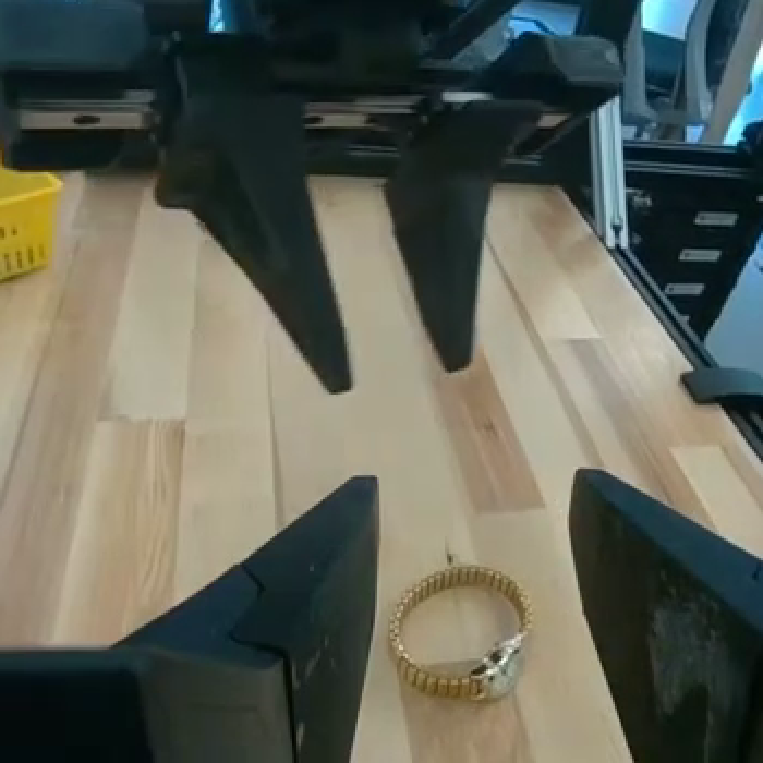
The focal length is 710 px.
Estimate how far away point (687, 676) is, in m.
0.071
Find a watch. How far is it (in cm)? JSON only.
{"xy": [489, 683], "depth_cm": 27.6}
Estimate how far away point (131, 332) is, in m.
0.415
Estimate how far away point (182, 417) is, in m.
0.370
